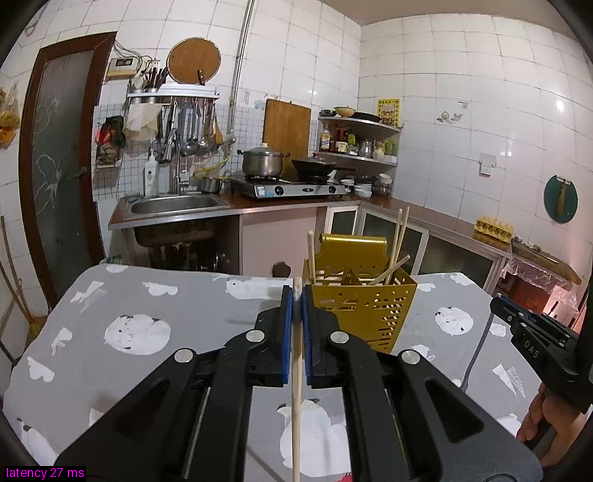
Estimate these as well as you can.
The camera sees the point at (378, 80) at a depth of 181 cm.
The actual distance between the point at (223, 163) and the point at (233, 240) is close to 61 cm.
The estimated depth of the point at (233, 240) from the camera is 117 cm.
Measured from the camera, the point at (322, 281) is 34 cm away.
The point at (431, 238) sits 123 cm from the camera.
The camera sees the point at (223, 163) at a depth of 145 cm.
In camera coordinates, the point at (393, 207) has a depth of 152 cm.
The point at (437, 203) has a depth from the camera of 165 cm.
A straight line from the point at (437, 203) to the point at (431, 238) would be 61 cm long.
